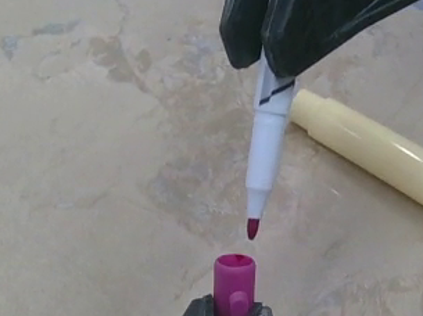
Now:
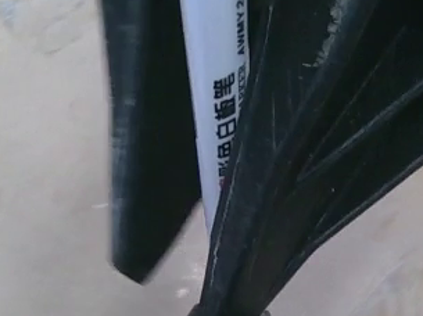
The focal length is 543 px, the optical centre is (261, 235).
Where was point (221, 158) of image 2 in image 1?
moved
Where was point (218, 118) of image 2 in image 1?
moved
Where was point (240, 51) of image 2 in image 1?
moved
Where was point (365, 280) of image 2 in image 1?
[311, 292]
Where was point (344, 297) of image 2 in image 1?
[288, 305]
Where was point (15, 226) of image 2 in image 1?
out of view
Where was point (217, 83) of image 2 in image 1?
moved
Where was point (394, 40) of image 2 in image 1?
moved
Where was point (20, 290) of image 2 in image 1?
out of view
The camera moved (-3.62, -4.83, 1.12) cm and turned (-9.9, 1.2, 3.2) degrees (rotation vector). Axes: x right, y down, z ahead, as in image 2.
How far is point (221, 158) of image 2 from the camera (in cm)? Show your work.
Same point in image 1: it moved, so can't triangulate
Depth by eye ≈ 10.2 cm
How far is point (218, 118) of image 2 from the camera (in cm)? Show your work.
Same point in image 1: it moved, so can't triangulate
Depth by eye ≈ 9.7 cm
